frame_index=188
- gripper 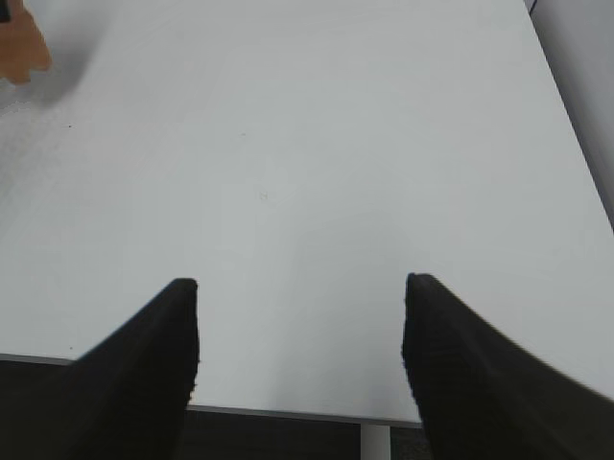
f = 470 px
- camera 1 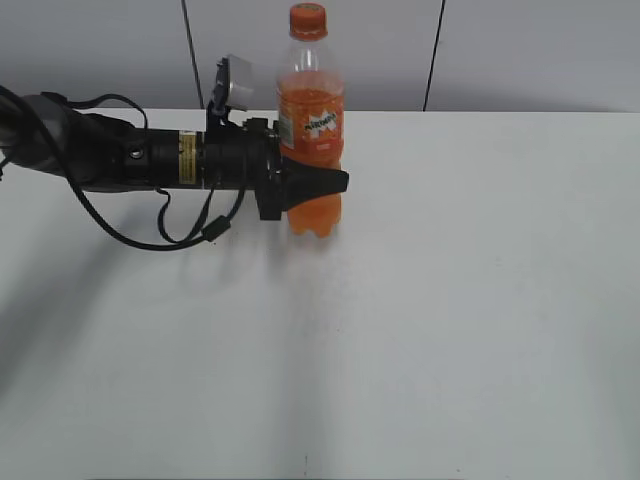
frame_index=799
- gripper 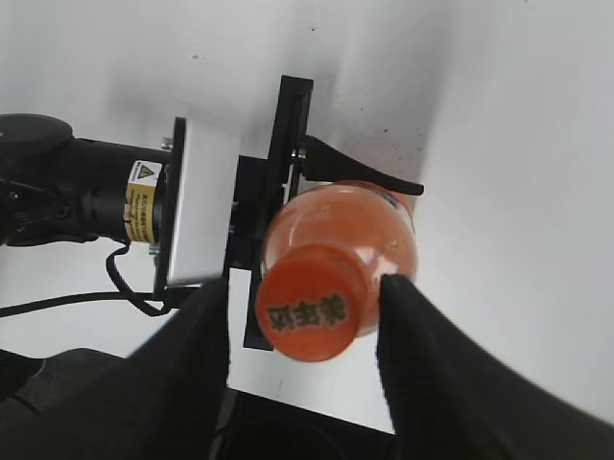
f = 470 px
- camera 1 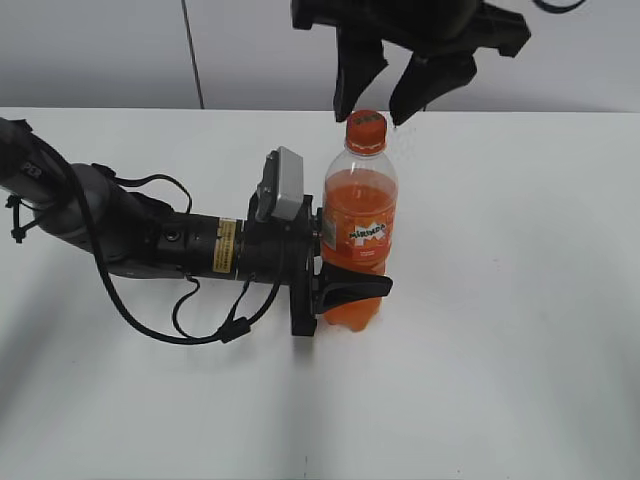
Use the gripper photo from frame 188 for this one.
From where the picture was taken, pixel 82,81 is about 20.4 inches away.
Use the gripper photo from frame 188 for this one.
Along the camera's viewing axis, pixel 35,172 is 17.2 inches out.
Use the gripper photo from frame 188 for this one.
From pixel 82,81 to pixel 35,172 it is 5.3 inches.
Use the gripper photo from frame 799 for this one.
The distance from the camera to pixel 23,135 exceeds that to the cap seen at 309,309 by 5.1 inches.
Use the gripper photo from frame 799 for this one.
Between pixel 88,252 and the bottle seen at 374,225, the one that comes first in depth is the bottle seen at 374,225.
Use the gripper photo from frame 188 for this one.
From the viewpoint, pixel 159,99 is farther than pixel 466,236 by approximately 3.9 inches.
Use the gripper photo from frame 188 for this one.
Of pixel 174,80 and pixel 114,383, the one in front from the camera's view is pixel 114,383.
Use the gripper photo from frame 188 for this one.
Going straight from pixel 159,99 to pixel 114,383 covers 18.6 inches.
